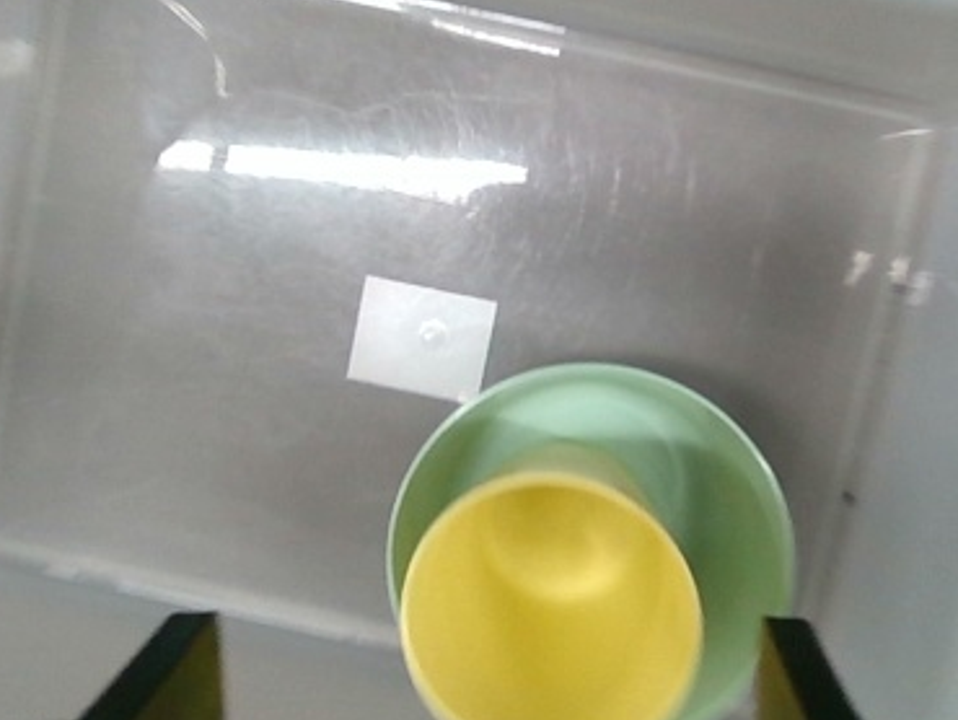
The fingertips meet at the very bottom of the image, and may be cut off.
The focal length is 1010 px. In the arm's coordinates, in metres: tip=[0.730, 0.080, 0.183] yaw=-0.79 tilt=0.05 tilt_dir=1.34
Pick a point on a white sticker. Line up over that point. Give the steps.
White sticker: pixel (420, 335)
Where the gripper would land: (537, 464)
Gap right in the picture ≈ -0.038 m
Gap up in the picture ≈ 0.045 m
Picture right, in the arm's axes = (cos(yaw), sin(yaw)) = (cos(-0.79), sin(-0.79)) = (0.704, -0.710)
Picture up, in the arm's axes = (-sin(yaw), cos(yaw)) = (0.710, 0.704)
Move = gap right · picture right + gap up · picture up = -0.038 · (0.704, -0.710) + 0.045 · (0.710, 0.704) = (0.005, 0.059) m
Target = tip + move = (0.730, 0.080) + (0.005, 0.059) = (0.735, 0.139) m
Length of the move = √(0.005² + 0.059²) = 0.059 m
Lined up already (within 0.02 m)? 0.059 ≥ 0.02, so no
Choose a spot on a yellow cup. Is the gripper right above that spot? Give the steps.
Yellow cup: pixel (552, 625)
Where the gripper would land: (537, 464)
Gap right in the picture ≈ 0.005 m
Gap up in the picture ≈ -0.045 m
Picture right, in the arm's axes = (cos(yaw), sin(yaw)) = (cos(-0.79), sin(-0.79)) = (0.704, -0.710)
Picture up, in the arm's axes = (-sin(yaw), cos(yaw)) = (0.710, 0.704)
Move = gap right · picture right + gap up · picture up = 0.005 · (0.704, -0.710) + (-0.045) · (0.710, 0.704) = (-0.028, -0.035) m
Target = tip + move = (0.730, 0.080) + (-0.028, -0.035) = (0.702, 0.045) m
Length of the move = √((-0.028)² + (-0.035)²) = 0.045 m
Lined up (within 0.02 m)? 0.045 ≥ 0.02, so no
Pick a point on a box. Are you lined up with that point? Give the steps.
Box: pixel (177, 154)
Where the gripper would land: (537, 464)
Gap right in the picture ≈ -0.119 m
Gap up in the picture ≈ 0.108 m
Picture right, in the arm's axes = (cos(yaw), sin(yaw)) = (cos(-0.79), sin(-0.79)) = (0.704, -0.710)
Picture up, in the arm's axes = (-sin(yaw), cos(yaw)) = (0.710, 0.704)
Move = gap right · picture right + gap up · picture up = -0.119 · (0.704, -0.710) + 0.108 · (0.710, 0.704) = (-0.007, 0.161) m
Target = tip + move = (0.730, 0.080) + (-0.007, 0.161) = (0.723, 0.241) m
Length of the move = √((-0.007)² + 0.161²) = 0.161 m
Lined up (within 0.02 m)? 0.161 ≥ 0.02, so no
